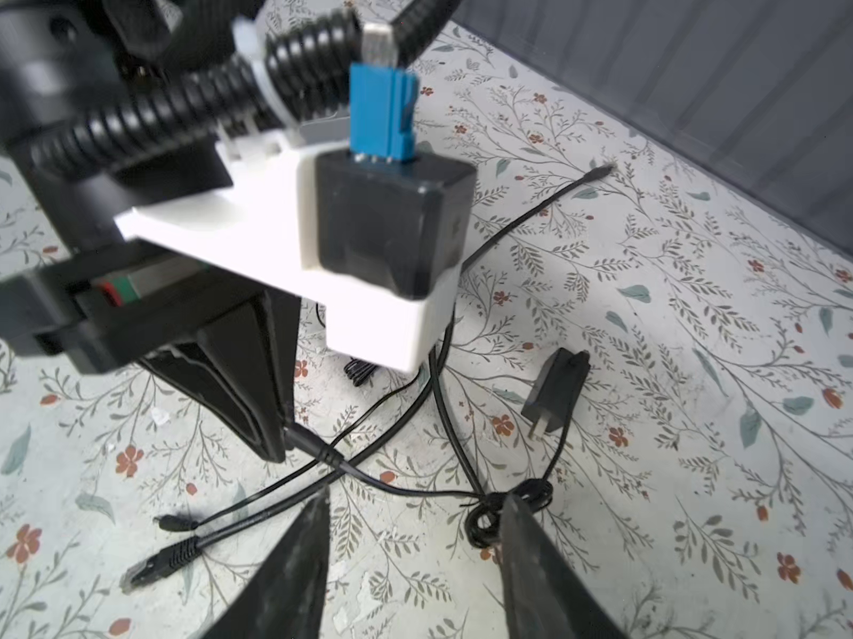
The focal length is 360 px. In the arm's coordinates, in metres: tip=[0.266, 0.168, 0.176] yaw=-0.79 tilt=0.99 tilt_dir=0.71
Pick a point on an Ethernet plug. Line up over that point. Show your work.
Ethernet plug: at (161, 565)
Where the gripper would land: (387, 524)
Error right in the picture ≈ -0.133 m
Error up in the picture ≈ -0.019 m
Picture right, in the arm's axes = (cos(yaw), sin(yaw)) = (cos(-0.79), sin(-0.79)) = (0.704, -0.710)
Picture up, in the arm's axes = (-sin(yaw), cos(yaw)) = (0.710, 0.704)
Move = error right × picture right + error up × picture up = -0.133 × (0.704, -0.710) + (-0.019) × (0.710, 0.704) = (-0.107, 0.081) m
Goal = tip + move = (0.266, 0.168) + (-0.107, 0.081) = (0.159, 0.249) m
Length of the move = √((-0.107)² + 0.081²) = 0.134 m
Already lined up (within 0.02 m)? 0.134 ≥ 0.02, so no
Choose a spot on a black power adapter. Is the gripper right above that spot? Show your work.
Black power adapter: at (554, 387)
Where the gripper would land: (387, 524)
Error right in the picture ≈ 0.125 m
Error up in the picture ≈ 0.085 m
Picture right, in the arm's axes = (cos(yaw), sin(yaw)) = (cos(-0.79), sin(-0.79)) = (0.704, -0.710)
Picture up, in the arm's axes = (-sin(yaw), cos(yaw)) = (0.710, 0.704)
Move = error right × picture right + error up × picture up = 0.125 × (0.704, -0.710) + 0.085 × (0.710, 0.704) = (0.148, -0.029) m
Goal = tip + move = (0.266, 0.168) + (0.148, -0.029) = (0.414, 0.139) m
Length of the move = √(0.148² + (-0.029)²) = 0.151 m
Lined up (within 0.02 m)? 0.151 ≥ 0.02, so no
